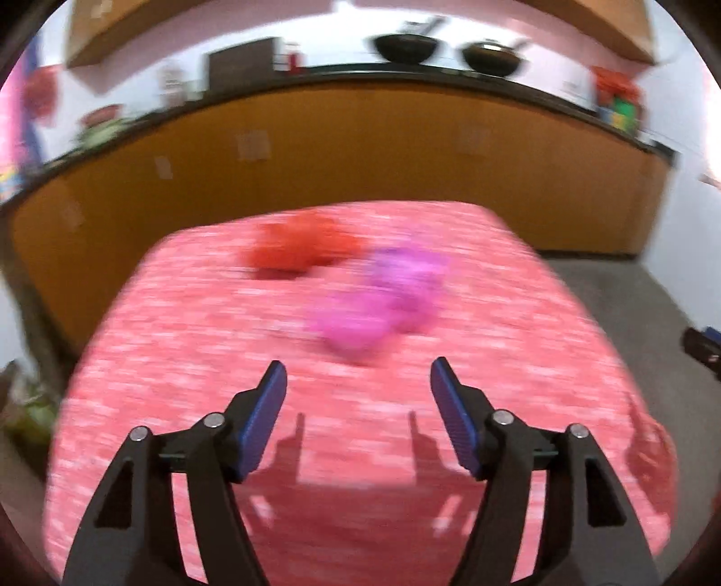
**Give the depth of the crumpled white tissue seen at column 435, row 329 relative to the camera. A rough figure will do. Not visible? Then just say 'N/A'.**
N/A

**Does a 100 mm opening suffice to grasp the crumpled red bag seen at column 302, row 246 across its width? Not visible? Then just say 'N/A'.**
Yes.

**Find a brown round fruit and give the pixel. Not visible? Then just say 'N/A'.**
N/A

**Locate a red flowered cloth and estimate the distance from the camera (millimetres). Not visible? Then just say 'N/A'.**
column 180, row 361, 197 mm

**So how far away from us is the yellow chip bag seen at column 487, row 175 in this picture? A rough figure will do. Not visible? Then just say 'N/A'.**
N/A

